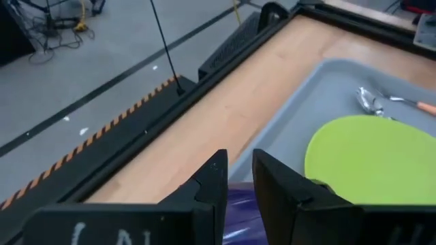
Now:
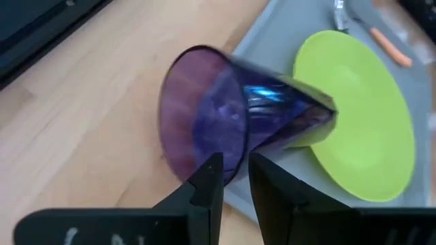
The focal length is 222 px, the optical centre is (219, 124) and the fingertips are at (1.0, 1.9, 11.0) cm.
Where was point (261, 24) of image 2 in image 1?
[276, 119]
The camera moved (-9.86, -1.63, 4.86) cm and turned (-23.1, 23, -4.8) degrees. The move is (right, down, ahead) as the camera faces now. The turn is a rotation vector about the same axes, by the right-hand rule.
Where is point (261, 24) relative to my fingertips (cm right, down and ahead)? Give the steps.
In image 1: (276, 119)
Lens distortion: small
Without the rotation = (276, 119) rotated by (23.1, -23, 4.8) degrees = (190, 25)
Disparity in x = 190 - 261 = -71 px
Pixels from centre = 190 - 219 = -29 px
Depth = (focal length * move right - pixels from centre * move ahead) / disparity = (222 * (-9.86) - (-29) * 4.86) / (-71) = (-2188.92 - (-140.94)) / (-71) = -2047.98 / (-71) = 28.8 cm
Right of the camera = (x - centre x) * depth / focal length = (261 - 219) * 28.8 / 222 = 5.4 cm
Down from the camera = (y - centre y) * depth / focal length = (24 - 124) * 28.8 / 222 = -13.0 cm
From the fingertips = (right, down, depth) - fingertips = (5.4, -13.0, 28.8) - (1.0, 1.9, 11.0) = (4.4, -14.9, 17.8) cm
Would closing now pinch that exact spot? no
